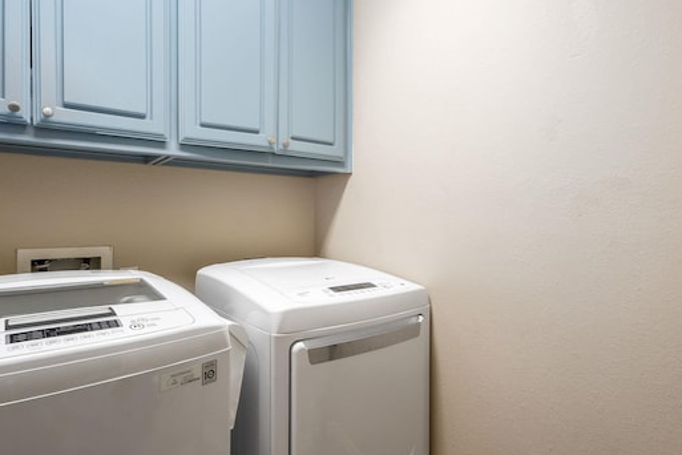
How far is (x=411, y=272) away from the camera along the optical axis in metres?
1.39

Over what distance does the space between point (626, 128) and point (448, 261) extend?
0.59 meters

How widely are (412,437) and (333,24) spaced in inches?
61.6

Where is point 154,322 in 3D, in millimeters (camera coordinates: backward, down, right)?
(-793, 202, -399)

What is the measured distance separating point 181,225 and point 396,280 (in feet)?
2.82

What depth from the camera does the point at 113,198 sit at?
4.31ft

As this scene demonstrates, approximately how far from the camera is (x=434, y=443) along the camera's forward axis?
135cm

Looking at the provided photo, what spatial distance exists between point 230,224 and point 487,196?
40.2 inches

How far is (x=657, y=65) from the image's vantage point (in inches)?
33.4

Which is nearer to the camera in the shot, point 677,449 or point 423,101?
point 677,449

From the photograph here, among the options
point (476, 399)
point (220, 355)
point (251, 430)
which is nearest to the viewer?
point (220, 355)

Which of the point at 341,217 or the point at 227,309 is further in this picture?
the point at 341,217

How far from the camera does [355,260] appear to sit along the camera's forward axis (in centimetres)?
163

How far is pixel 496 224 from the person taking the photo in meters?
1.15

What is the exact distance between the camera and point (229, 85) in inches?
49.1

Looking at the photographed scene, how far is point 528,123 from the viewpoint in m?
1.06

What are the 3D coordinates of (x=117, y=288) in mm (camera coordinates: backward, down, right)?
(-1084, 178, -660)

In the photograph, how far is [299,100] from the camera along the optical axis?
4.72 feet

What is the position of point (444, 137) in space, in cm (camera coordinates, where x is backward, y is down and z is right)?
(-126, -30, 34)

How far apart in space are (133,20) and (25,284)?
78 cm

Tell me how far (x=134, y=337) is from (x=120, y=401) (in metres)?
0.12

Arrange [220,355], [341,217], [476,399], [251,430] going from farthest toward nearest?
1. [341,217]
2. [476,399]
3. [251,430]
4. [220,355]
